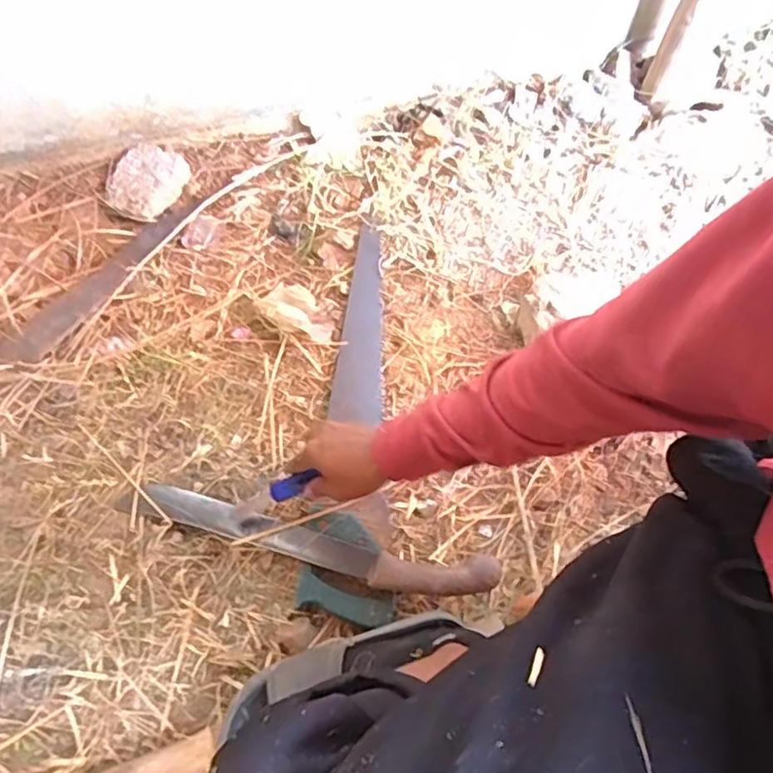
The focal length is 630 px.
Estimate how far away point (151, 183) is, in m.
0.837
